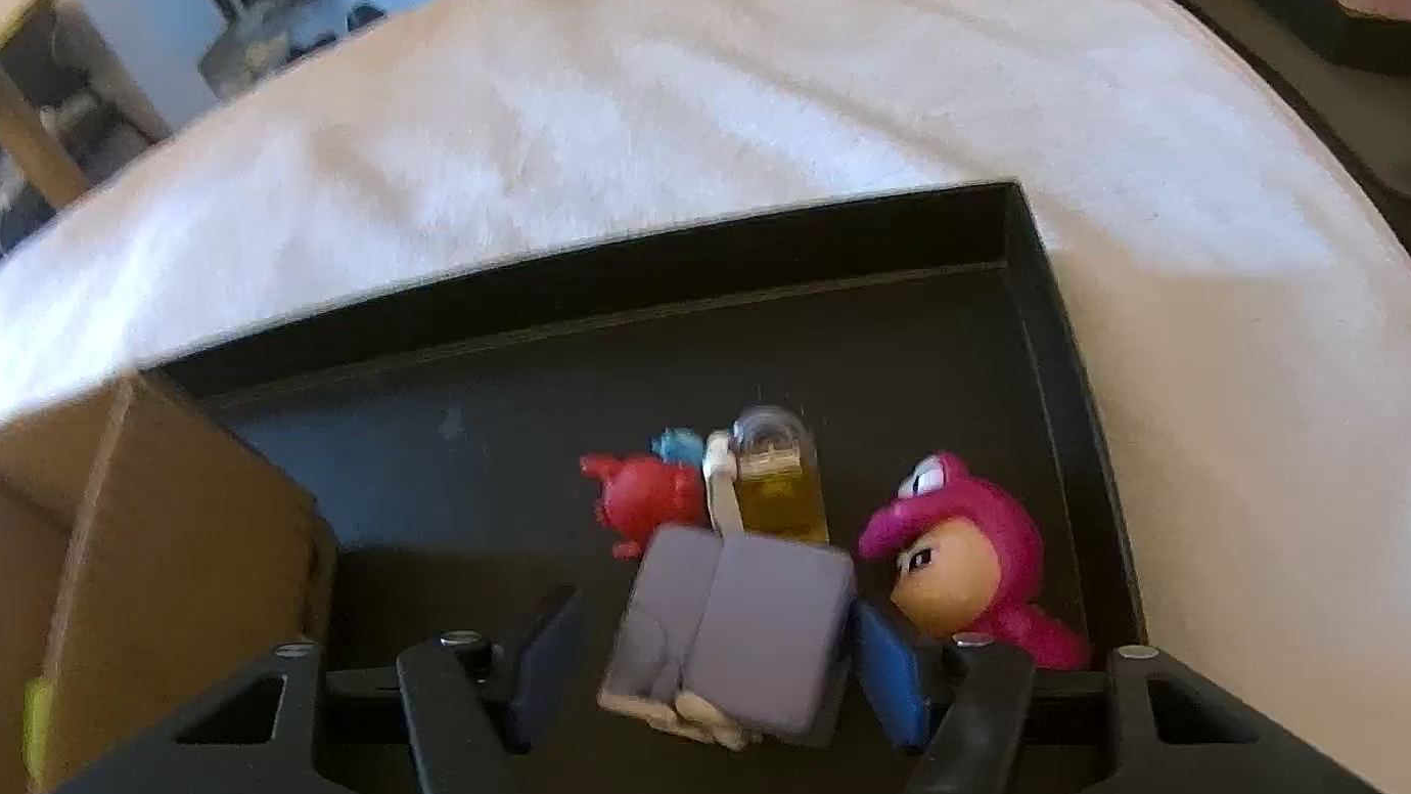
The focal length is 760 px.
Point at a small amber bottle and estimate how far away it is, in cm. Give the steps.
Location: (776, 486)
Edge pixels: (735, 483), (818, 470)
Size in pixels = √((818 − 735)² + (483 − 470)²) = 84 px
Real size ≈ 2.0 cm
Depth = focal length × real size / size in pixels = 760 × 2.0 / 84 = 18.1 cm
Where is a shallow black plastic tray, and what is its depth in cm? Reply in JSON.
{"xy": [436, 416], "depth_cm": 25.7}
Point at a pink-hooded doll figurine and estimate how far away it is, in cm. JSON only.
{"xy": [963, 541], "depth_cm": 15.8}
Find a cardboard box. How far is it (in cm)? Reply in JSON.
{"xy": [111, 550], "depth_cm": 13.9}
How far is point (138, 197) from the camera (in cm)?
53.4
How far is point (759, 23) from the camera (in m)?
0.368
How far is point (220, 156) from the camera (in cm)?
50.3
